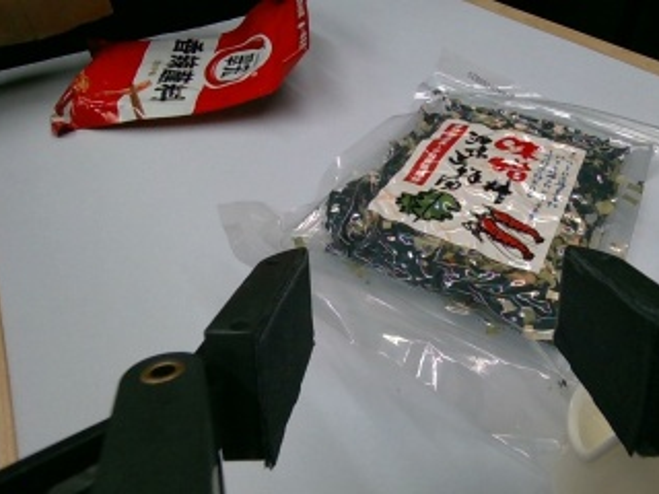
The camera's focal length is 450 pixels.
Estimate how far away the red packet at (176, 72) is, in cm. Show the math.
Physical size ≈ 21.3 cm
Endpoints: (54, 108), (308, 35)
Size in the image = sqrt((308 - 54)^2 + (108 - 35)^2) = 264 px
Distance = focal length * physical size / size in the image = 450 * 21.3 / 264 = 36.3 cm
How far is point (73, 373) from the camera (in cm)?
20.5
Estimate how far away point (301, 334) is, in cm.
8.8
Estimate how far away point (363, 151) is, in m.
0.31
